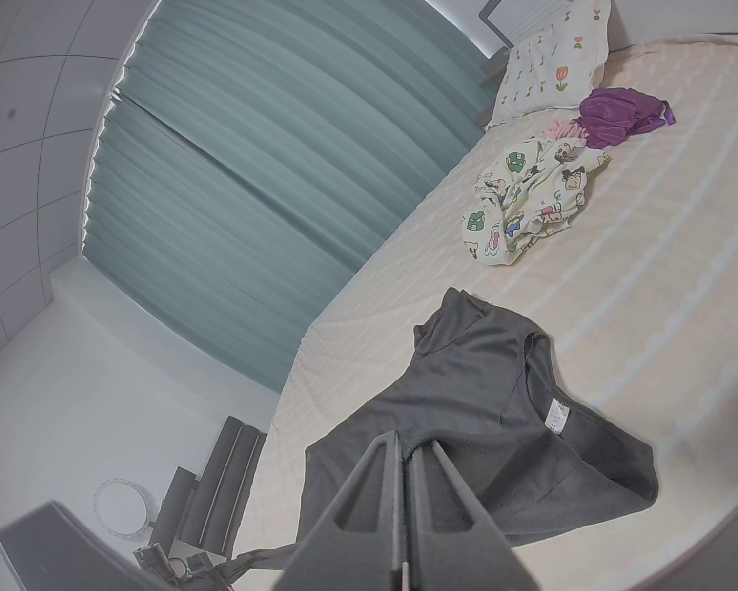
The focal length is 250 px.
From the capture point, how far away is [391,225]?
165.9 centimetres

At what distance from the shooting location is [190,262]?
6.005 feet

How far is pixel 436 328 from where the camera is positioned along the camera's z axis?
0.436m

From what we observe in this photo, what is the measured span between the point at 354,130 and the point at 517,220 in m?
1.364

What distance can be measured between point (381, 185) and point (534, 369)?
4.947ft

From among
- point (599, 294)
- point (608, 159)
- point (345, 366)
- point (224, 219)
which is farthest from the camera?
point (224, 219)

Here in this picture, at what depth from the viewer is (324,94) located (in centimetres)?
125.2

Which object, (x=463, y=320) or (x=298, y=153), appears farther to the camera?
(x=298, y=153)

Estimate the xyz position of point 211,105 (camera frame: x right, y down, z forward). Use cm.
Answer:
(-103.2, -119.5, 125.3)

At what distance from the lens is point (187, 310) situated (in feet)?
6.787

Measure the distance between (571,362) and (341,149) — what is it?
1.591 m

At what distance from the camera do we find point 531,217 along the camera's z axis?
336 mm

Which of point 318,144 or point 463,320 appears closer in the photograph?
point 463,320

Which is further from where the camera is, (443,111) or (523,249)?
(443,111)

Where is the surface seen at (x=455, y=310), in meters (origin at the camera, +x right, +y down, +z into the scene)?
(0.151, 0.027, 0.426)

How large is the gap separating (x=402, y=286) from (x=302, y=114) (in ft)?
4.253

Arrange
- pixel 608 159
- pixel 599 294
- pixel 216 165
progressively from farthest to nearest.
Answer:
pixel 216 165
pixel 608 159
pixel 599 294

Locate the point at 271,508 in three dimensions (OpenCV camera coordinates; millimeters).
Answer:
(-301, 610, 578)

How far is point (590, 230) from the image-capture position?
279 mm

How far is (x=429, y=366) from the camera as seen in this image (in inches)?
16.38

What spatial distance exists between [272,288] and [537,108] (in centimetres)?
195.8

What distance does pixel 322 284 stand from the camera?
6.269ft

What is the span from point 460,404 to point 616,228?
32.6 centimetres
